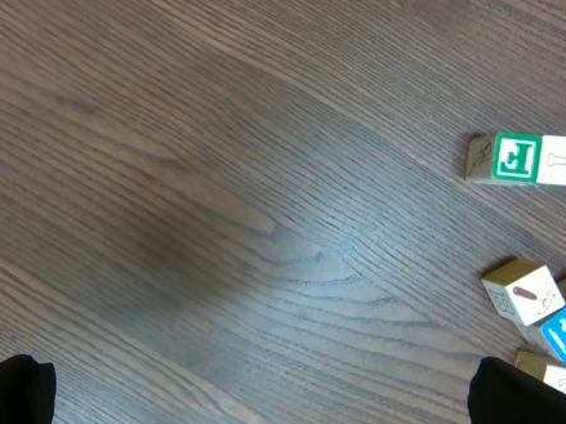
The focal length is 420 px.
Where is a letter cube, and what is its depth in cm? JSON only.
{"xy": [521, 285], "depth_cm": 27.0}
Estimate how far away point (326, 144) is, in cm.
29.4
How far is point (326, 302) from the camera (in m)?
0.30
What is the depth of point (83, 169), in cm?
29.1
